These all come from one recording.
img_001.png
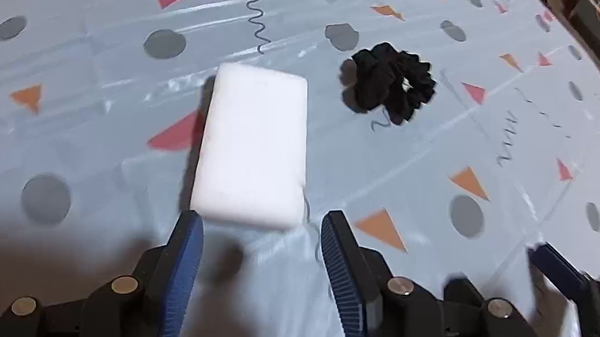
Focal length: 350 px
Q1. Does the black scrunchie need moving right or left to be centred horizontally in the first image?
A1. Left

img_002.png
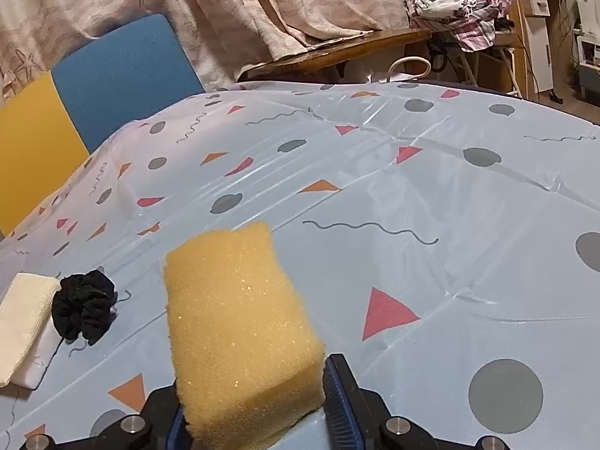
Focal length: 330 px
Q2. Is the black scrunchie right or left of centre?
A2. Left

